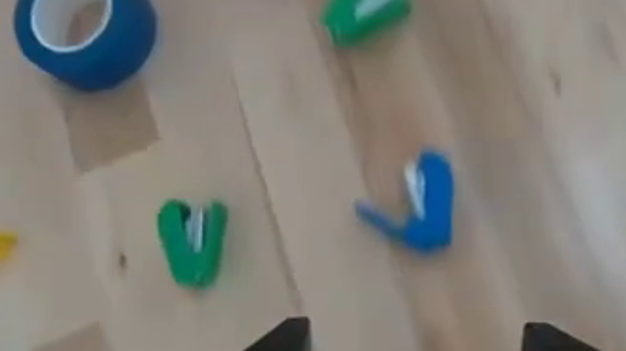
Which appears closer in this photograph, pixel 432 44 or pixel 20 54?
pixel 432 44

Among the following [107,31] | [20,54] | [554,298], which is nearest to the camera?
[554,298]

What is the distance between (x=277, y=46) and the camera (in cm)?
30.9

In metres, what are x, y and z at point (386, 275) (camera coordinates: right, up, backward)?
(0.032, -0.043, -0.266)

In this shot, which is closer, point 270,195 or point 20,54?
point 270,195

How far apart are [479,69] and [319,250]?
0.354 feet

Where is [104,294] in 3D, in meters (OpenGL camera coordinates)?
(-0.098, -0.057, -0.297)

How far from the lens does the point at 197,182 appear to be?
30.0 centimetres

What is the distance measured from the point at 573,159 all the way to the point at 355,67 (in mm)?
106

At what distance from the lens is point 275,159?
0.962ft

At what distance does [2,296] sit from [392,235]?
194 mm

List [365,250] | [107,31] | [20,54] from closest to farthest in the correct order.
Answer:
[365,250], [107,31], [20,54]

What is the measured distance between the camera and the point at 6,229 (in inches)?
12.61

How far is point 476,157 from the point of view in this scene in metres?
0.270

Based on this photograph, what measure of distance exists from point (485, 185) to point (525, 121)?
34mm

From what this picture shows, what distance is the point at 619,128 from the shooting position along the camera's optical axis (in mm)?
257

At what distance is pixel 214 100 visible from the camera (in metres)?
0.310

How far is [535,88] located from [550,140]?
2.4 cm

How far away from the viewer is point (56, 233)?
0.312 meters

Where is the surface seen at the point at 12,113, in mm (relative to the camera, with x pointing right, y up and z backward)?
(-154, 31, -337)

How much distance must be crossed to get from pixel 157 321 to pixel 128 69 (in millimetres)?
125

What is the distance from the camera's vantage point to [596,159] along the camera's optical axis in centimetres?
25.6
